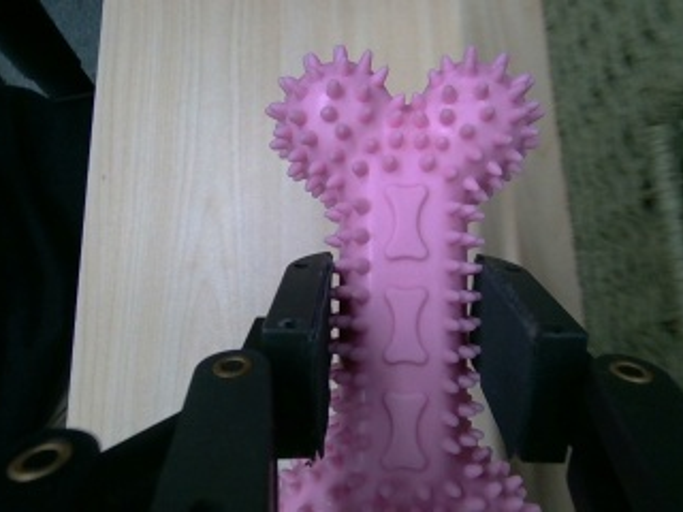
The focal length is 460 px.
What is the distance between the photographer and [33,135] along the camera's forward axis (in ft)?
1.11

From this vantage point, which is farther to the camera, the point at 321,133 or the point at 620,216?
the point at 620,216

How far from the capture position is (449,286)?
0.08m

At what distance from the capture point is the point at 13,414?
28.4 centimetres

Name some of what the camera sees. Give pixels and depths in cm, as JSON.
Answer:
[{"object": "bone", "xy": [400, 310], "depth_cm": 8.3}]

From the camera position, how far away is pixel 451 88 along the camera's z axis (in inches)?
3.30

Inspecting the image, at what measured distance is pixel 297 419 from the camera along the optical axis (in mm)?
72

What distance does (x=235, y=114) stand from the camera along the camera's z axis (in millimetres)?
247

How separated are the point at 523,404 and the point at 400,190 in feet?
0.14

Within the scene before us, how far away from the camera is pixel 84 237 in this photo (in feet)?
0.80

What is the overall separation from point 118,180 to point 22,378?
145 mm

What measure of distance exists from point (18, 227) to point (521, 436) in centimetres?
34.5

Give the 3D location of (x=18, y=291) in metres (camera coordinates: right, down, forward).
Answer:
(-0.206, 0.022, 0.299)

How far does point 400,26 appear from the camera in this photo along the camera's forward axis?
0.805ft

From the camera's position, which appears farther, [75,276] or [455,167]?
[75,276]

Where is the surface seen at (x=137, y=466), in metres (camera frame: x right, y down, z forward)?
(-0.027, 0.027, 0.061)

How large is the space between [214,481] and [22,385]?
0.30 meters
